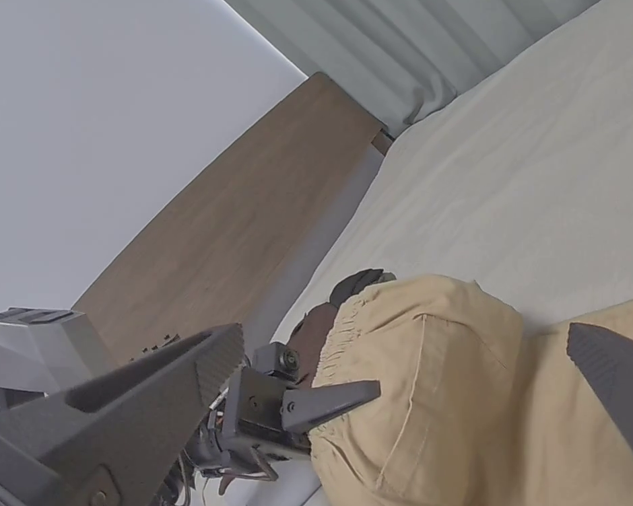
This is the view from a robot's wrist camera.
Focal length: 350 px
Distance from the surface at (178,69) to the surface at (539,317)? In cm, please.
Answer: approximately 141.6cm
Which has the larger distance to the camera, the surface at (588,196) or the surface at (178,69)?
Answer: the surface at (178,69)
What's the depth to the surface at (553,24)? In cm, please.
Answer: approximately 76.1cm
